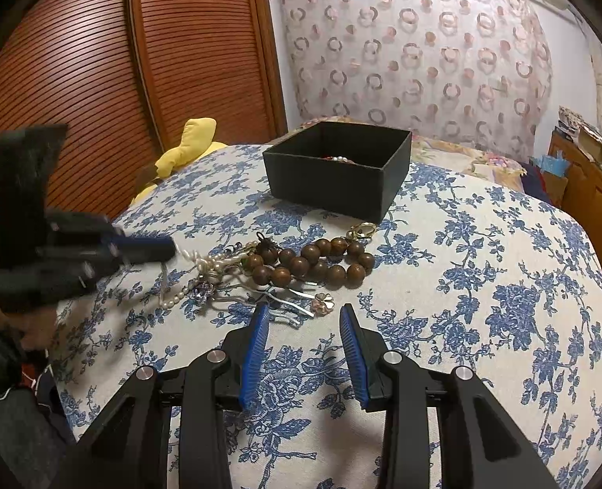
Tell me the distance between the camera and the small flower charm at (323, 302). In m, please. Answer in a sentence.
Answer: The depth is 0.160 m.
Tell me the distance between the camera and the spot at (374, 407). In m, please. Answer in a sentence.
Answer: The depth is 0.063 m.
Tell me the distance between the camera and the black box at (337, 170). In m, please. Answer in a sentence.
Answer: The depth is 0.202 m.
Tell me the distance between the camera and the spot at (216, 235). In m, please. Answer in a sentence.
Answer: The depth is 0.239 m.
Tell me the distance between the camera and the yellow plush toy at (187, 147). In m, please. Answer in a sentence.
Answer: The depth is 0.611 m.
Tell me the distance between the camera and the blue-flowered white cloth at (483, 281). In m, please. Answer in a sentence.
Answer: The depth is 0.151 m.
Could you estimate how far the spot at (252, 56) is from the camera (m)? Tell me briefly.
Answer: Looks like 0.995 m.
Between the spot at (403, 97) and the spot at (381, 265), which is further from where the shot was taken? Answer in a sentence.
Answer: The spot at (403, 97) is deeper.
